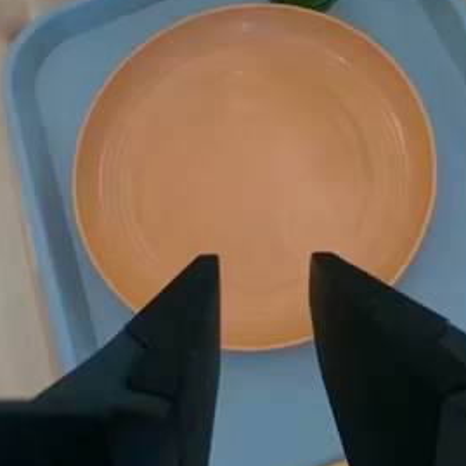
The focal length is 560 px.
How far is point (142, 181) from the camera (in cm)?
41.6
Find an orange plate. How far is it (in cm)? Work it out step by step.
Position in the image: (255, 151)
Endpoints: (102, 275), (402, 72)
Size in pixels = √((402 - 102)² + (275 - 72)²) = 362 px
Physical size ≈ 24.9 cm
Depth = focal length · physical size / size in pixels = 560 · 24.9 / 362 = 38.5 cm
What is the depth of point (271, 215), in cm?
39.6
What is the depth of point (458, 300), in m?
0.365
